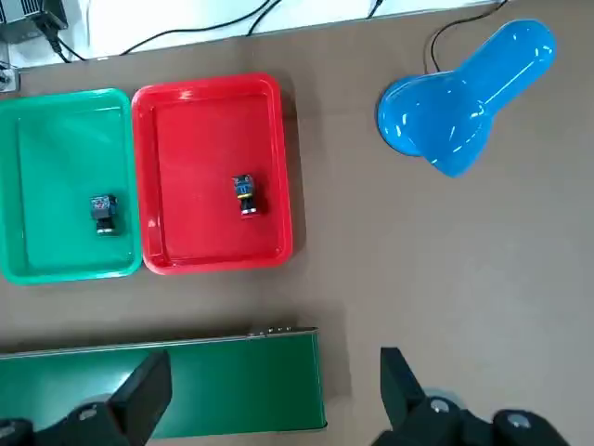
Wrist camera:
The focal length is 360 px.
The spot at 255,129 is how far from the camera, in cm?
64.3

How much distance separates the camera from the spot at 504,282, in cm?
61.9

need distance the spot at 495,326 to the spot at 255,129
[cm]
54.3

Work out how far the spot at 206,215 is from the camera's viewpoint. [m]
0.647

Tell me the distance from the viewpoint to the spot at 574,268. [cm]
61.2

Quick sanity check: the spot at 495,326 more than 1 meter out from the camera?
no

